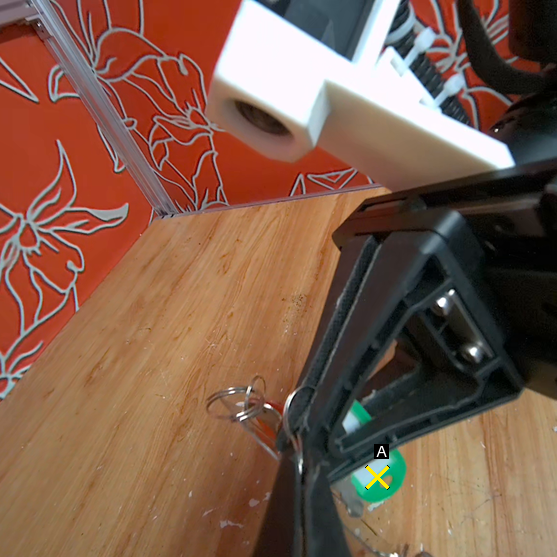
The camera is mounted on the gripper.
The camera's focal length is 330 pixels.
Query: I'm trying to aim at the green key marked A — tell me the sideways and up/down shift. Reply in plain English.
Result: About 1.2 in right and 1.1 in down.
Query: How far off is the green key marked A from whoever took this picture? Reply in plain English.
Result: About 4.8 in from the camera.
